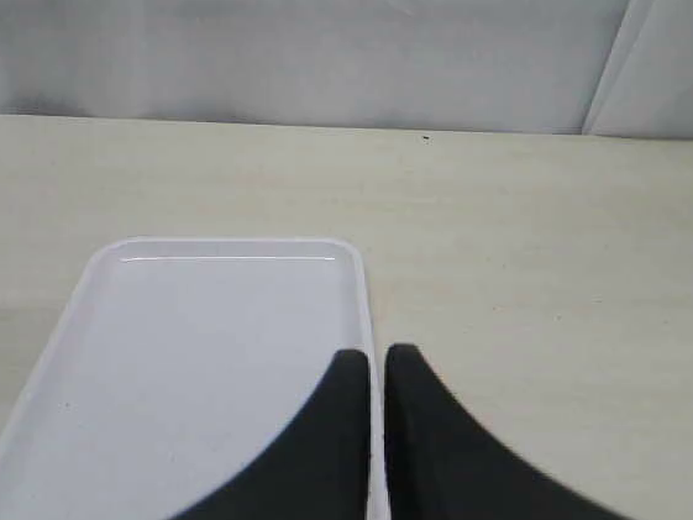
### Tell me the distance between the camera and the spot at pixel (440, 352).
About 0.388 meters.

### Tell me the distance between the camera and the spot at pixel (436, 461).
About 0.074 meters.

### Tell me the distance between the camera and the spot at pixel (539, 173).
About 0.603 meters.

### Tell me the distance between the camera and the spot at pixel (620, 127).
About 0.657 meters.

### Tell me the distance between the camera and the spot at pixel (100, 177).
About 0.558 meters.

